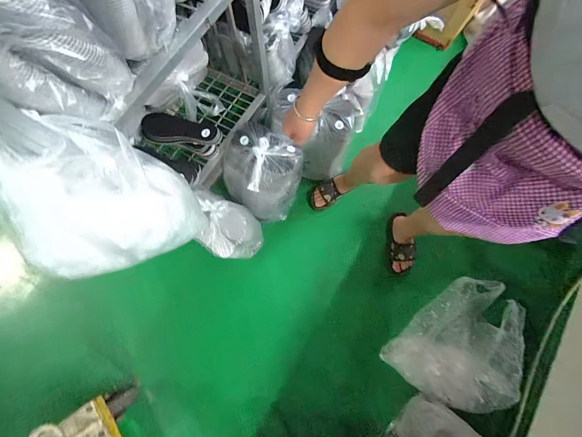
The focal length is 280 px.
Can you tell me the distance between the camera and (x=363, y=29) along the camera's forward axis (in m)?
0.302

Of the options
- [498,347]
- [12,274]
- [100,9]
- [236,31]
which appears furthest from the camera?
[12,274]

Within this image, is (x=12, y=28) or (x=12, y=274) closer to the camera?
(x=12, y=28)

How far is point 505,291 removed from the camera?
94.3 centimetres

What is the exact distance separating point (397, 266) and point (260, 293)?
0.745 m

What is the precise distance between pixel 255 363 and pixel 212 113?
103.5 centimetres

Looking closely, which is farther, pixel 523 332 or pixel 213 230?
pixel 523 332

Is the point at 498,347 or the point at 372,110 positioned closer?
the point at 498,347

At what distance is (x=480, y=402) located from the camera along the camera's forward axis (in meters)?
0.817

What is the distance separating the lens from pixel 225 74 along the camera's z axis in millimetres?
985

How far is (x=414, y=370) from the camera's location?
899 millimetres

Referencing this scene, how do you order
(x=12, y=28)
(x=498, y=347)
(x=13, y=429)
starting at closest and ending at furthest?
1. (x=12, y=28)
2. (x=498, y=347)
3. (x=13, y=429)

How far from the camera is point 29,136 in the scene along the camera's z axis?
0.385 m

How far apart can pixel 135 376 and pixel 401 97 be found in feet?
4.721

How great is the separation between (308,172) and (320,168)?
46mm

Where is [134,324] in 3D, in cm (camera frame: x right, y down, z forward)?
(-64.5, 43.8, 115.4)

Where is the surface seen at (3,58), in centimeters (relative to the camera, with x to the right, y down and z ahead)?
(-36.3, -20.1, 35.4)

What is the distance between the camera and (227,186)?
3.343ft

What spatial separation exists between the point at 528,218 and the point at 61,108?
30.03 inches

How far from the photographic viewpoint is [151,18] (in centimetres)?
45.5

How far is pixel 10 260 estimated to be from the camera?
1145 millimetres

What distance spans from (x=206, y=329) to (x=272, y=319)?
0.313 meters

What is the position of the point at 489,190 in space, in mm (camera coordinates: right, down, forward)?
(341, -48, 481)
